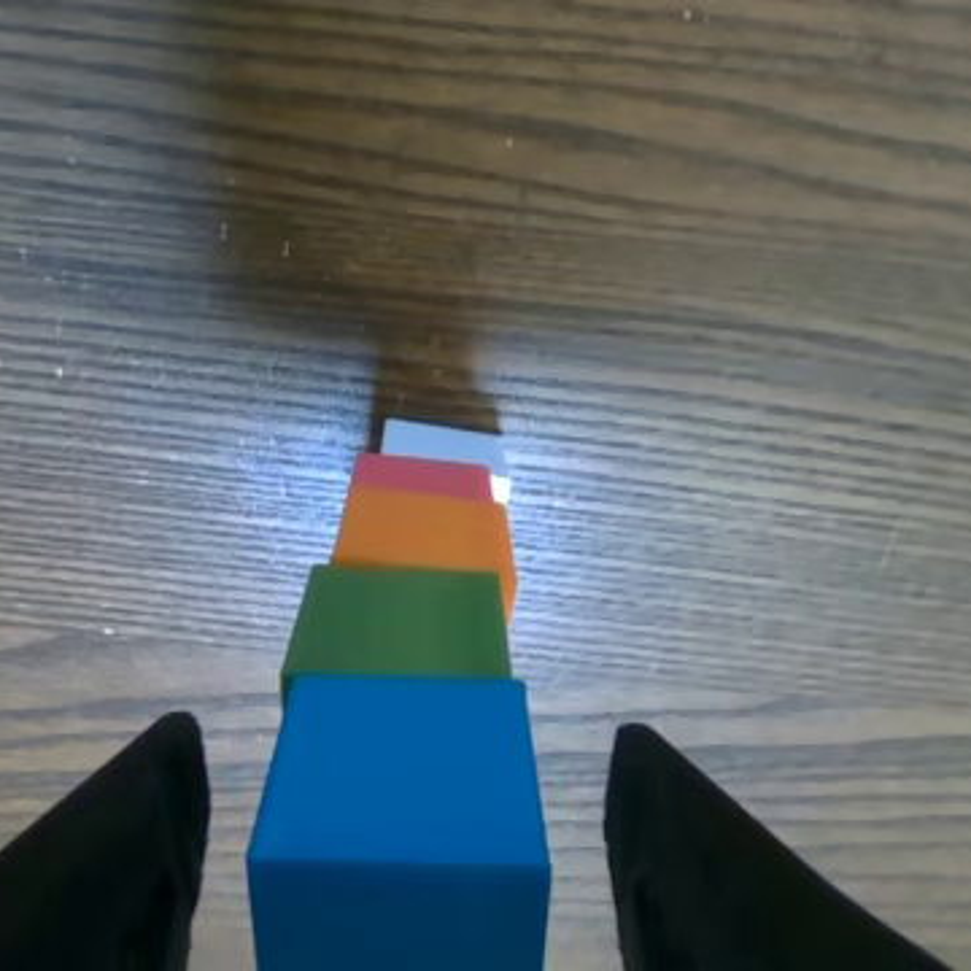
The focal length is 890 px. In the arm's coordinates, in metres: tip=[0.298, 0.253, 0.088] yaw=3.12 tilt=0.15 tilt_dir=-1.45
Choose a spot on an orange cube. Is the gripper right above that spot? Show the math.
Orange cube: at (427, 530)
Spot straight below the gripper: (406, 765)
Error right in the picture: about 0.001 m
Error up in the picture: about 0.013 m
Picture right, in the arm's axes = (cos(yaw), sin(yaw)) = (cos(3.12), sin(3.12)) = (-1.000, 0.022)
Picture up, in the arm's axes = (-sin(yaw), cos(yaw)) = (-0.022, -1.000)
Move = error right * picture right + error up * picture up = 0.001 * (-1.000, 0.022) + 0.013 * (-0.022, -1.000) = (-0.001, -0.013) m
Goal = tip + move = (0.298, 0.253) + (-0.001, -0.013) = (0.297, 0.240) m
Length of the move = sqrt((-0.001)^2 + (-0.013)^2) = 0.013 m
Lined up (within 0.02 m)? 0.013 < 0.02, so yes
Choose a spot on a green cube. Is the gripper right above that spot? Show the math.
Green cube: at (392, 621)
Spot straight below the gripper: (406, 765)
Error right in the picture: about -0.003 m
Error up in the picture: about 0.012 m
Picture right, in the arm's axes = (cos(yaw), sin(yaw)) = (cos(3.12), sin(3.12)) = (-1.000, 0.022)
Picture up, in the arm's axes = (-sin(yaw), cos(yaw)) = (-0.022, -1.000)
Move = error right * picture right + error up * picture up = -0.003 * (-1.000, 0.022) + 0.012 * (-0.022, -1.000) = (0.003, -0.012) m
Goal = tip + move = (0.298, 0.253) + (0.003, -0.012) = (0.301, 0.241) m
Length of the move = sqrt(0.003^2 + (-0.012)^2) = 0.012 m
Lined up (within 0.02 m)? 0.012 < 0.02, so yes
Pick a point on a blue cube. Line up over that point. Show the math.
Blue cube: at (397, 861)
Spot straight below the gripper: (406, 765)
Error right in the picture: about 0.000 m
Error up in the picture: about 0.010 m, after correcting for the viewing angle (in raw pixels, the point is below the landing spot)
Picture right, in the arm's axes = (cos(yaw), sin(yaw)) = (cos(3.12), sin(3.12)) = (-1.000, 0.022)
Picture up, in the arm's axes = (-sin(yaw), cos(yaw)) = (-0.022, -1.000)
Move = error right * picture right + error up * picture up = 0.000 * (-1.000, 0.022) + 0.010 * (-0.022, -1.000) = (0.000, -0.010) m
Goal = tip + move = (0.298, 0.253) + (0.000, -0.010) = (0.298, 0.243) m
Length of the move = sqrt(0.000^2 + (-0.010)^2) = 0.010 m
Lined up before the move (within 0.02 m)? 0.010 < 0.02, so yes
